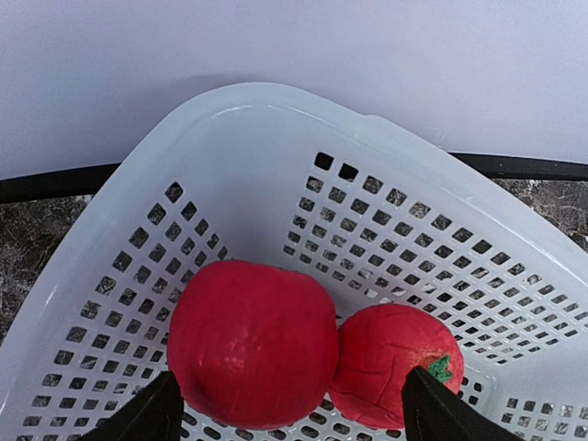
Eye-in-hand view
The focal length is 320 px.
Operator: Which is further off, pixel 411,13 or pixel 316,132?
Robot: Pixel 411,13.
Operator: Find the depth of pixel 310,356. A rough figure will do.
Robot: 11 cm.
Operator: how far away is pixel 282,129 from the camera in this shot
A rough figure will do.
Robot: 11 cm.
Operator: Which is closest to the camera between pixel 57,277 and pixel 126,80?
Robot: Pixel 57,277.
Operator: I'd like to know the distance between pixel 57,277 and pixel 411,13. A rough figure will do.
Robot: 19 cm.
